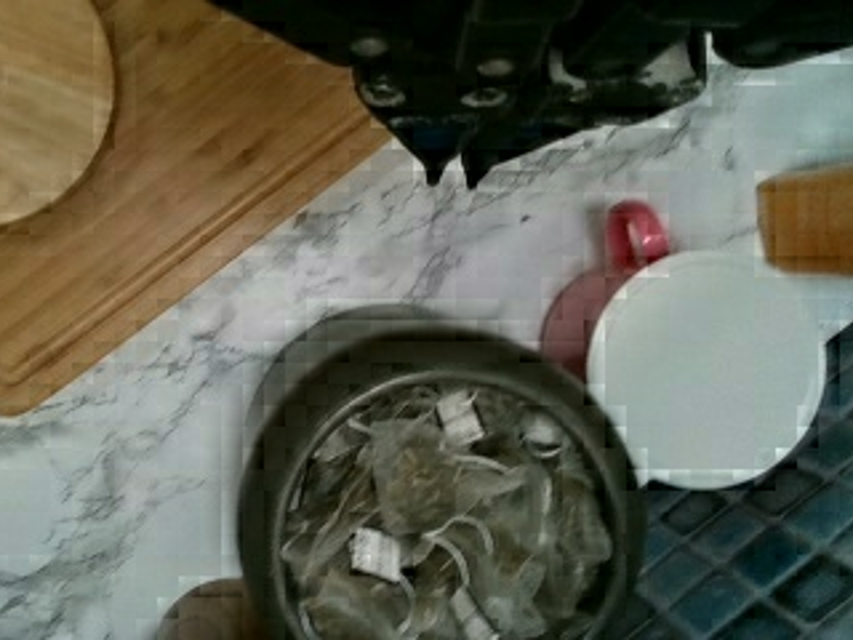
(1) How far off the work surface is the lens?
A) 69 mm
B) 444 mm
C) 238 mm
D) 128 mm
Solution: B) 444 mm
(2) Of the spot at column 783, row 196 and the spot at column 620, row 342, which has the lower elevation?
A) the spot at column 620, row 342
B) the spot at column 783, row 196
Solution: B) the spot at column 783, row 196
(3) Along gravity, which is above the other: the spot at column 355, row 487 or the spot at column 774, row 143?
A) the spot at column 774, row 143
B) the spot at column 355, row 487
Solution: B) the spot at column 355, row 487
